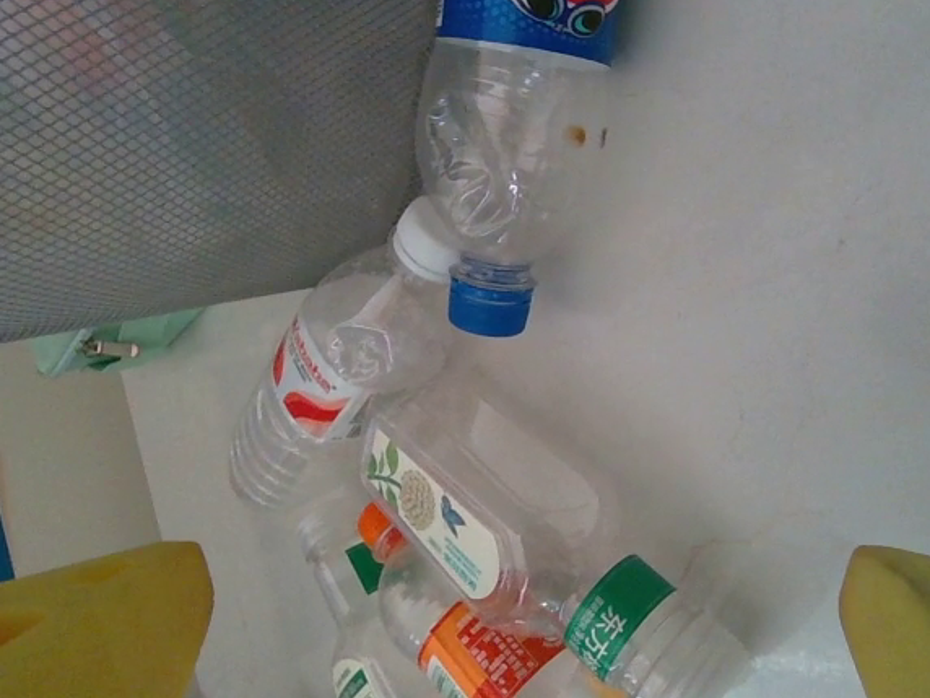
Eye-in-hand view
Which way should the gripper drift, left or right, to steer clear of the green-labelled bottle located at (626,623)? Answer: left
If paint floods the photo upward from the bottom, does the blue-labelled bottle located at (504,119) stay clear of it longer than the green-labelled bottle located at (626,623)? Answer: yes
Does the green-labelled bottle located at (626,623) appear somewhere other than right of the photo's centre? Answer: no
